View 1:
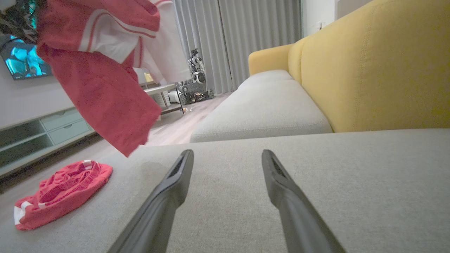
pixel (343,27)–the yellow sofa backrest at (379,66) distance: 21.4 centimetres
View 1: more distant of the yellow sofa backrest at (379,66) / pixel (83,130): pixel (83,130)
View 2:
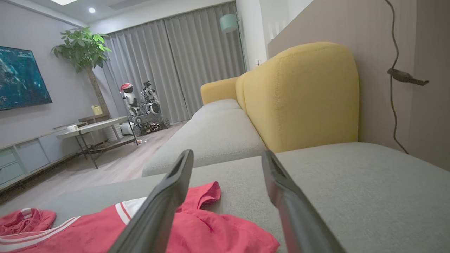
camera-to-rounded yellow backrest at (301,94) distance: 57.9 centimetres
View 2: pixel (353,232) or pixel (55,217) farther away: pixel (55,217)
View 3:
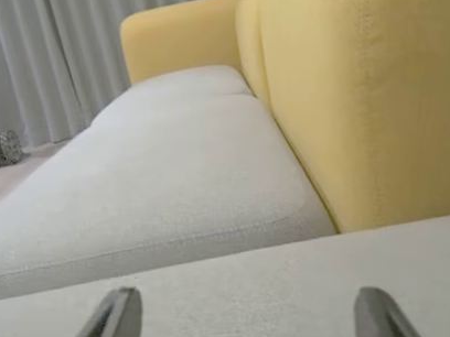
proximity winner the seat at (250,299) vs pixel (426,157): the seat at (250,299)
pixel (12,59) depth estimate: 374.6 centimetres
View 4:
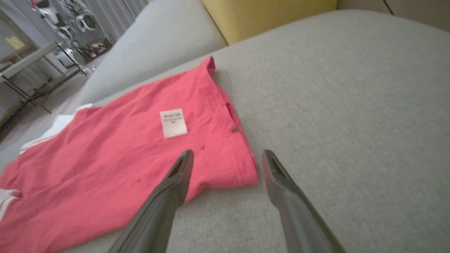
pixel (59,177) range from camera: 22.8 centimetres
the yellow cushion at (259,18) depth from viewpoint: 45.2 centimetres
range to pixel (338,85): 19.5 centimetres
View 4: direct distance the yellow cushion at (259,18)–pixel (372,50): 32.7 centimetres
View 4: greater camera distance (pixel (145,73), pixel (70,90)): pixel (70,90)
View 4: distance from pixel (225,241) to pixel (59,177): 24.6 centimetres
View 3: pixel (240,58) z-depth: 287.9 centimetres
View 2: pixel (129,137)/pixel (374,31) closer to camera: pixel (374,31)
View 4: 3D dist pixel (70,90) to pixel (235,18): 229.5 centimetres
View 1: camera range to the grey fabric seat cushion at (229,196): 27.4 centimetres
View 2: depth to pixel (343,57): 55.3 centimetres
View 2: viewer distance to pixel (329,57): 55.4 centimetres
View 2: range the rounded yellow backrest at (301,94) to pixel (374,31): 26.4 centimetres
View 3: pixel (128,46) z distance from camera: 293.2 centimetres
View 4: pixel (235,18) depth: 46.3 centimetres
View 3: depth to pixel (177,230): 67.7 centimetres
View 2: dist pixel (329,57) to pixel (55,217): 90.0 centimetres
